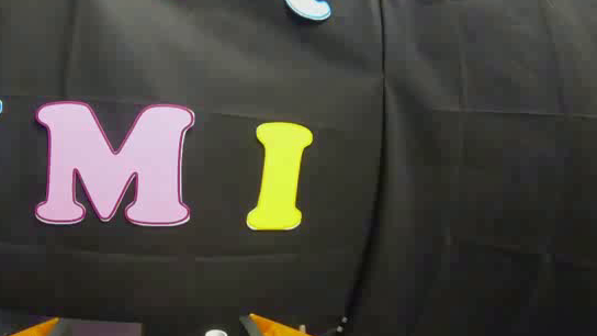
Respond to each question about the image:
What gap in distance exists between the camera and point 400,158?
1.16m

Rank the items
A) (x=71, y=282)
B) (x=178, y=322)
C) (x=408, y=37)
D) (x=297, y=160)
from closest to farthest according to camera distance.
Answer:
(x=71, y=282), (x=178, y=322), (x=297, y=160), (x=408, y=37)

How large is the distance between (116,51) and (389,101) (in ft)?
2.86

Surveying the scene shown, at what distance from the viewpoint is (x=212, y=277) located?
33.95 inches

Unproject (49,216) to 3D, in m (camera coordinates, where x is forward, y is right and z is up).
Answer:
(0.654, -0.543, -0.130)

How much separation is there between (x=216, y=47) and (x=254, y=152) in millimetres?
325

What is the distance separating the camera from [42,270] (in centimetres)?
64.1

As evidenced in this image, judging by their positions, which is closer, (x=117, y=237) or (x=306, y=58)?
(x=117, y=237)

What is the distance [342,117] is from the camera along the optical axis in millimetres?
1074

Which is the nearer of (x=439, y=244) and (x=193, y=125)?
(x=193, y=125)

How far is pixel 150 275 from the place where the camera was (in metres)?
0.78

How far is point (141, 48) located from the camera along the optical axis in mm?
763

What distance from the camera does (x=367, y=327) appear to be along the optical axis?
3.704ft

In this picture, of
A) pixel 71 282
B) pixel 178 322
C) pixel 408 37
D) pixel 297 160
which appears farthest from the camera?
pixel 408 37

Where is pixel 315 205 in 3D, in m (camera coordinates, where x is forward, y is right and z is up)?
(1.020, 0.051, -0.120)

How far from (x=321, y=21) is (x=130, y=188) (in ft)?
2.66

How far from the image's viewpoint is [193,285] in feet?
2.75

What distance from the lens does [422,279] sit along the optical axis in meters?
1.08

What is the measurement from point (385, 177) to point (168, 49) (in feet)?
2.56

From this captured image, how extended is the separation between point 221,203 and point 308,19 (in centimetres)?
68.5

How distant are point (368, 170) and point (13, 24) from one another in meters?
1.10

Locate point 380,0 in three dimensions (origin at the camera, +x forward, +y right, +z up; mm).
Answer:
(1264, 385, 725)

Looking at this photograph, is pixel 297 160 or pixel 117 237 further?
pixel 297 160
